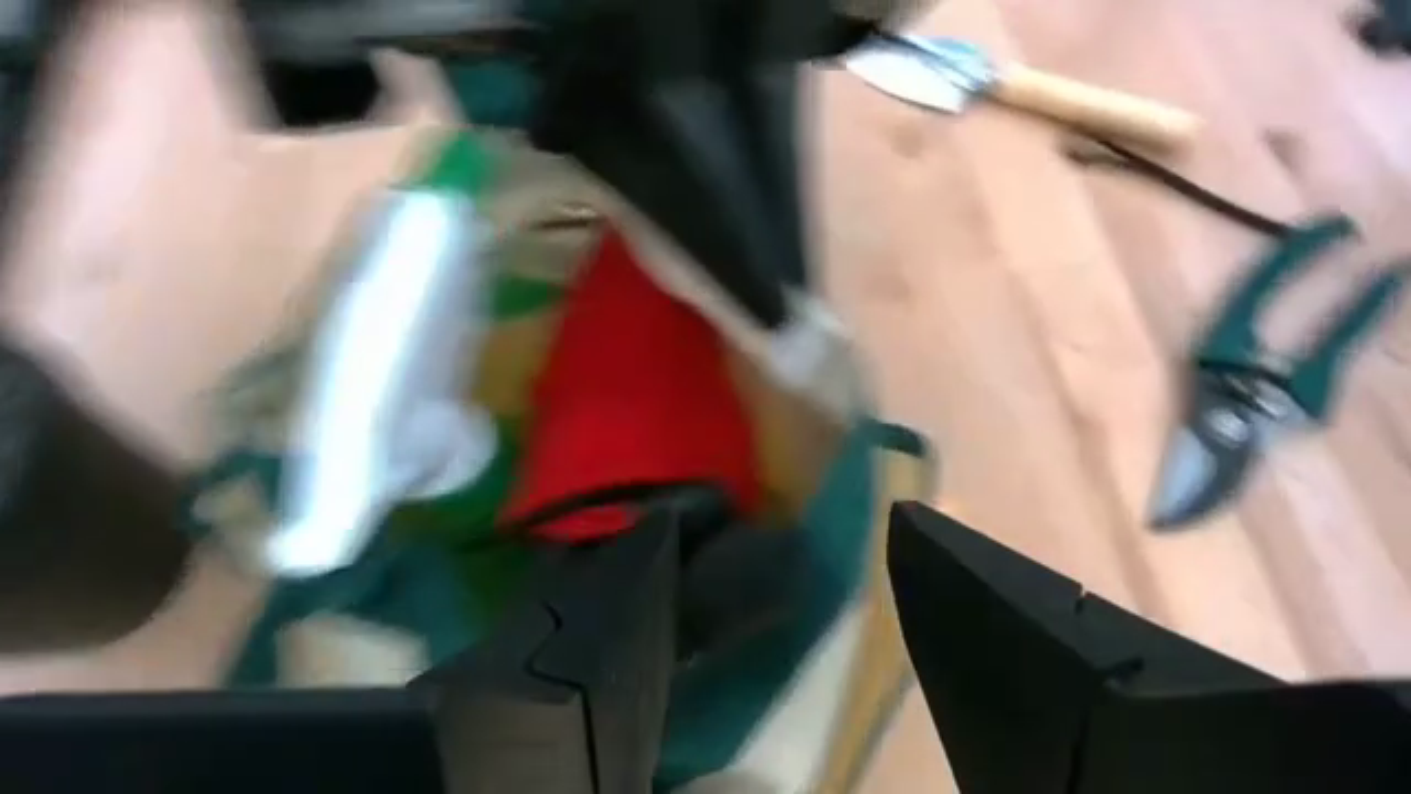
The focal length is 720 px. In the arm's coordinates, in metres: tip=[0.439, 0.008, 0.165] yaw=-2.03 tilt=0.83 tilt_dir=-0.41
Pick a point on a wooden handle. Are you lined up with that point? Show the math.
Wooden handle: at (1105, 111)
Spot straight below the gripper: (771, 668)
Offset right in the image ≈ 0.167 m
Offset up in the image ≈ 0.241 m
Image right, in the arm's axes = (cos(yaw), sin(yaw)) = (cos(-2.03), sin(-2.03)) = (-0.443, -0.896)
Image up, in the arm's axes = (-sin(yaw), cos(yaw)) = (0.896, -0.443)
Move = offset right × image right + offset up × image up = 0.167 × (-0.443, -0.896) + 0.241 × (0.896, -0.443) = (0.142, -0.256) m
New position = tip + move = (0.439, 0.008) + (0.142, -0.256) = (0.581, -0.248) m
Length of the move = √(0.142² + (-0.256)²) = 0.293 m
Lined up (within 0.02 m)? 0.293 ≥ 0.02, so no
